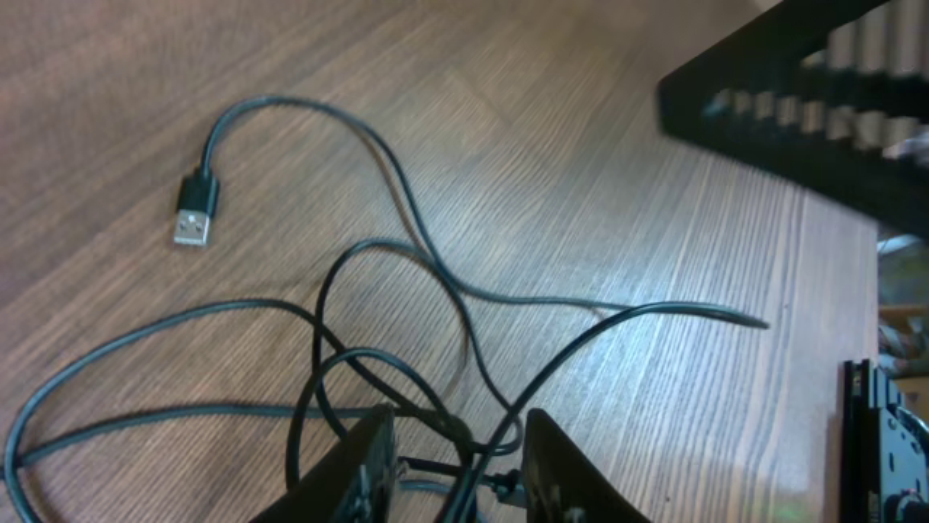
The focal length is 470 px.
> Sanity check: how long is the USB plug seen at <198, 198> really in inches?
1.2
